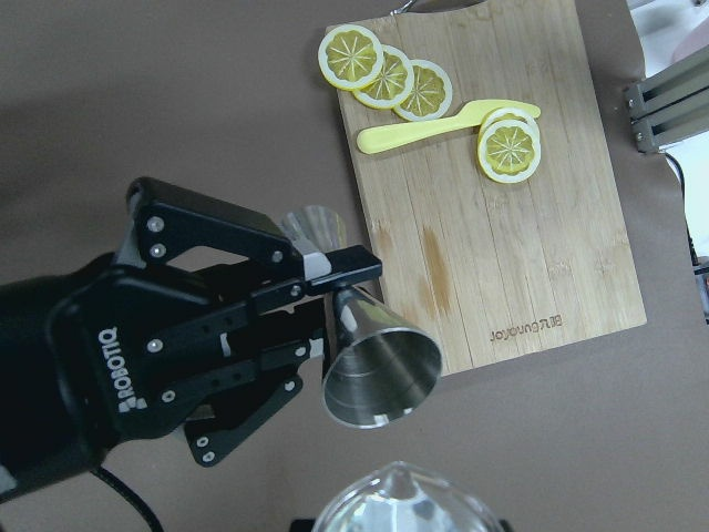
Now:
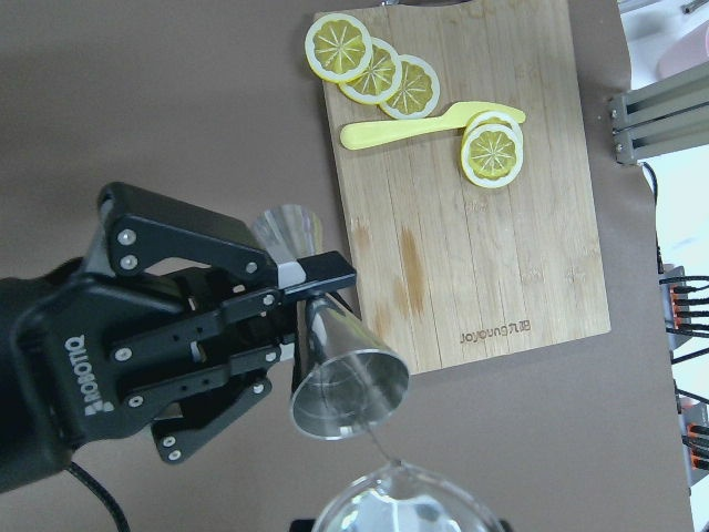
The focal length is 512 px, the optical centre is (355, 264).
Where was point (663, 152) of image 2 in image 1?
[684, 136]
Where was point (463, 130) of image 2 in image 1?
[478, 128]
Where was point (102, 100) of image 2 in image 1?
[129, 122]
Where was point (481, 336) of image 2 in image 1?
[511, 333]
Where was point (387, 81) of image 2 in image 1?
[399, 85]
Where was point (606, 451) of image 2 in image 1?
[653, 451]
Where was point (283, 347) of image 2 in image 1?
moved
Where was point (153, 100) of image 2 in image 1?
[177, 119]
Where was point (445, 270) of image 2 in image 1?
[470, 268]
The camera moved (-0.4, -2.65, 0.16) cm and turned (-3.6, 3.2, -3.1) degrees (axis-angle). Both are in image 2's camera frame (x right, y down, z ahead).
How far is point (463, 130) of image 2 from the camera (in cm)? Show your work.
Match in image 1: (478, 128)
Lens distortion: small
With the camera's turn undone = (478, 128) rotated by (3.6, -3.2, 3.1) degrees = (458, 101)
Shift in y = 101 - 130 = -29 px
Pixels from centre = 101 - 264 = -163 px
Depth = (focal length · move down - pixels from centre · move ahead) / shift = (512 · (-2.65) - (-163) · 0.16) / (-29) = (-1356.8 - (-26.08)) / (-29) = -1330.72 / (-29) = 45.9 cm
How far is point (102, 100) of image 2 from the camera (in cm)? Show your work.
Match in image 1: (129, 122)
Lens distortion: small
With the camera's turn undone = (129, 122) rotated by (3.6, -3.2, 3.1) degrees = (98, 69)
Shift in y = 69 - 100 = -31 px
Pixels from centre = 69 - 264 = -195 px
Depth = (focal length · move down - pixels from centre · move ahead) / shift = (512 · (-2.65) - (-195) · 0.16) / (-31) = (-1356.8 - (-31.2)) / (-31) = -1325.6 / (-31) = 42.8 cm
